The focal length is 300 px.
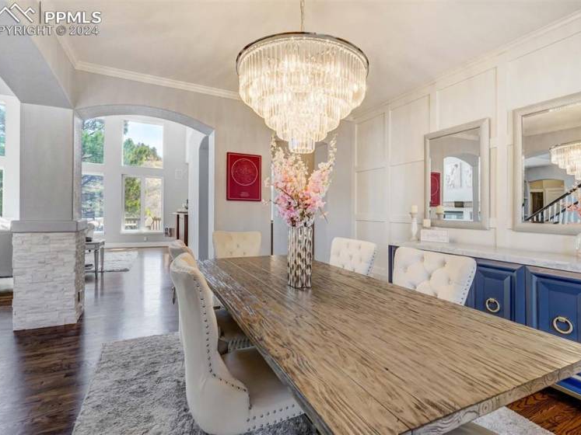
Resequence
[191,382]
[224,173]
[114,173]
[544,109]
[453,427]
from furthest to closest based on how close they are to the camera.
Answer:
[114,173] → [224,173] → [544,109] → [191,382] → [453,427]

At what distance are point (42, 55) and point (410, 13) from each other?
284 centimetres

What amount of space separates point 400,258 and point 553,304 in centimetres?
113

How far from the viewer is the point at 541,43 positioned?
2512 millimetres

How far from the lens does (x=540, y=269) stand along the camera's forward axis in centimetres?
208

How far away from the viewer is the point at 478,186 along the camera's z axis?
118 inches

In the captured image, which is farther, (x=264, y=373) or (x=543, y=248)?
(x=543, y=248)

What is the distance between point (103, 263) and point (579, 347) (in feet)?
23.7

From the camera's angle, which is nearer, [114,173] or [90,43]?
[90,43]

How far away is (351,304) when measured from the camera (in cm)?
141

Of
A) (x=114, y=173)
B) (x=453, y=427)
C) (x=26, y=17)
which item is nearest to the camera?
(x=453, y=427)

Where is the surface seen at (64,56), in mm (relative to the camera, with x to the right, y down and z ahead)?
(-2152, -1543, 2891)

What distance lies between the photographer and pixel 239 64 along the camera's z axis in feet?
7.16

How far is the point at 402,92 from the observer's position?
3.84 meters

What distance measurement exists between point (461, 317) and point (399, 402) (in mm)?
724

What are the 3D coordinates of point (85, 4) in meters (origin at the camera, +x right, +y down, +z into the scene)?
(-1.56, -1.63, 2.30)

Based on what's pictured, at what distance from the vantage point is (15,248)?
10.1 feet

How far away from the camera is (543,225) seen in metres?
2.49

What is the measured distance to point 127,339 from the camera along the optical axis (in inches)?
112

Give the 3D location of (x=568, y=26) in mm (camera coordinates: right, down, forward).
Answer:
(2236, -1539, 2340)

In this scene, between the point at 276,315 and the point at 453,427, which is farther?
the point at 276,315

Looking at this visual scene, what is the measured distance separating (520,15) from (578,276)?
2.06m

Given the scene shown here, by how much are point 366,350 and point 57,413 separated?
202 centimetres
